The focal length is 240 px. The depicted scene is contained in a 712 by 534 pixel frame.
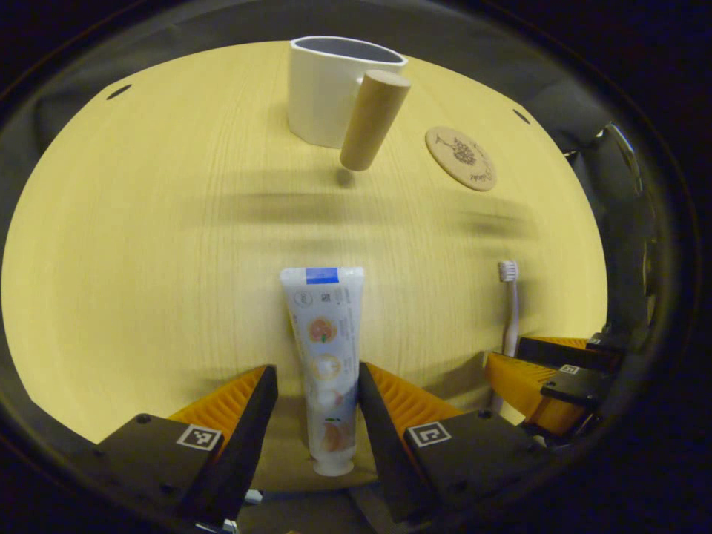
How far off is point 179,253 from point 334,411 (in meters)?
0.139

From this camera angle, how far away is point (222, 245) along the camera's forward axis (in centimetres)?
12.3

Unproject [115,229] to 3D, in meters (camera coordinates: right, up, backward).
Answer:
(-0.168, 0.033, -0.101)

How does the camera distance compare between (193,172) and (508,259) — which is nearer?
(193,172)

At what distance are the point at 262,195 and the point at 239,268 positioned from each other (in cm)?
5.5

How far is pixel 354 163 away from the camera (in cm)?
12.3

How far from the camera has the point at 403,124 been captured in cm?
18.4

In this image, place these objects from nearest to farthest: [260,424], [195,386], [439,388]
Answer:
[260,424] < [195,386] < [439,388]

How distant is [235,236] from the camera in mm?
127

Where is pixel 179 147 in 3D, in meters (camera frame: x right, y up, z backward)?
(-0.132, 0.111, -0.125)

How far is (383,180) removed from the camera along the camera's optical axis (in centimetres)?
16.1

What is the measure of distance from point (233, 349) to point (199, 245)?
75 millimetres

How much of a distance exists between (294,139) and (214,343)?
16.9cm

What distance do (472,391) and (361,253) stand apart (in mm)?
157

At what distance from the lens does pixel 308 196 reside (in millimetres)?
144

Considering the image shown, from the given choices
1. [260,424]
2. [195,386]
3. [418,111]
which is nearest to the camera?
[260,424]

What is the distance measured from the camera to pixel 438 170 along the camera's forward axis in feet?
0.592

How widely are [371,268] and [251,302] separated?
0.247 feet

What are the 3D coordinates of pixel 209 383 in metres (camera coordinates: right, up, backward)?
(-0.085, -0.081, -0.106)

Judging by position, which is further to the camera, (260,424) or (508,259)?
(508,259)

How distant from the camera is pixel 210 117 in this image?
136 mm

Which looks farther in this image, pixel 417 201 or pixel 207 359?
pixel 417 201

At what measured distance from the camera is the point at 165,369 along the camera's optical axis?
0.098 m
